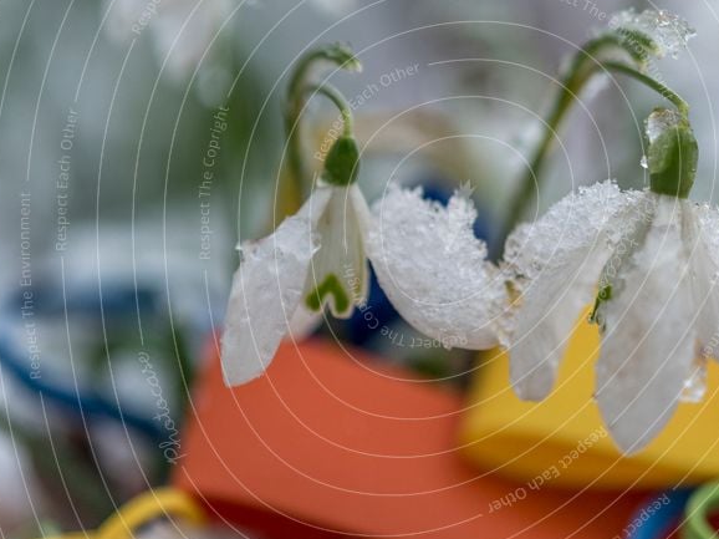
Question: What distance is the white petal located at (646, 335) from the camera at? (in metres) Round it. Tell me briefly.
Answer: 0.12 meters or so.

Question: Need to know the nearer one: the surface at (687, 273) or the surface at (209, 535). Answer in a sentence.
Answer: The surface at (687, 273) is the nearer one.

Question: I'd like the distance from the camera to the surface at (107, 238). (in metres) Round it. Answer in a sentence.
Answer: It's roughly 0.17 meters from the lens.

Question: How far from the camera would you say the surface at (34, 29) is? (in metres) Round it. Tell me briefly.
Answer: Maybe 0.16 meters.

